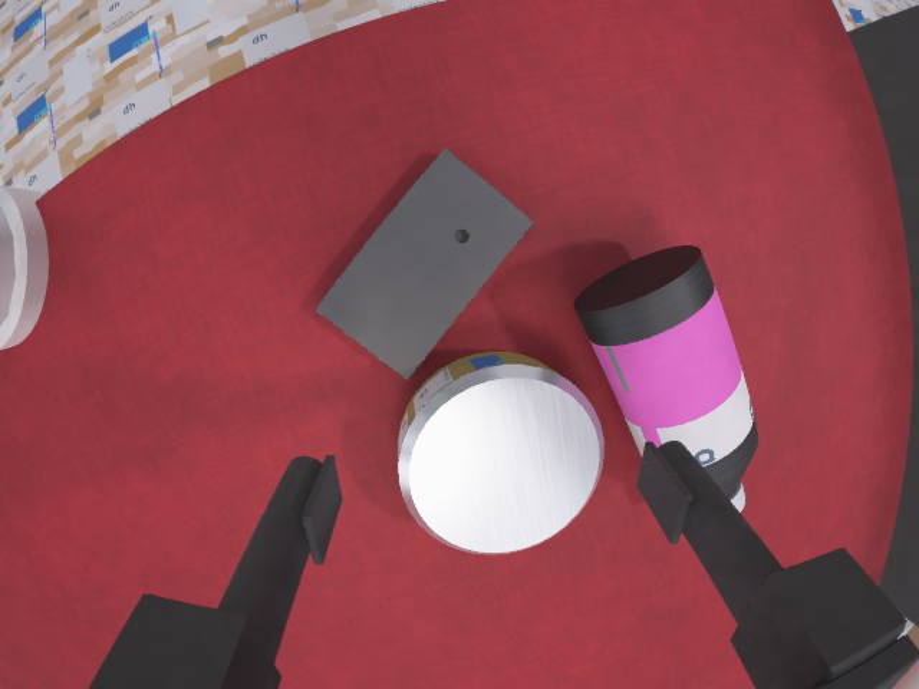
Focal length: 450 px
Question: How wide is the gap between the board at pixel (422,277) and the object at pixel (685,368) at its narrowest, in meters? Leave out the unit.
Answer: 0.03

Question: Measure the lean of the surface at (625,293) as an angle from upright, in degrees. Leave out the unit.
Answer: 0

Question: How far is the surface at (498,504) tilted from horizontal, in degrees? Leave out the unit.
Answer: 0

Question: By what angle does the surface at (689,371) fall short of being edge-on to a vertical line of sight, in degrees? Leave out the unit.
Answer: 74

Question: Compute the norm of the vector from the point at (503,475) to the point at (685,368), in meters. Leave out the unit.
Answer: 0.08

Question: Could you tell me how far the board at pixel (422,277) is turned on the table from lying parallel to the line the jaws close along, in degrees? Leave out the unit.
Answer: 50

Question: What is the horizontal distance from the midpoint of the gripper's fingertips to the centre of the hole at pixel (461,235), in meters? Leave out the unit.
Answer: 0.06

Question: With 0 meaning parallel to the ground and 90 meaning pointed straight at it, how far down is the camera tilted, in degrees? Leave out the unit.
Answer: 78

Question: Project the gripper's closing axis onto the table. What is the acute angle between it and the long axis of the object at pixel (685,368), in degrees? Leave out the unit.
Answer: 62

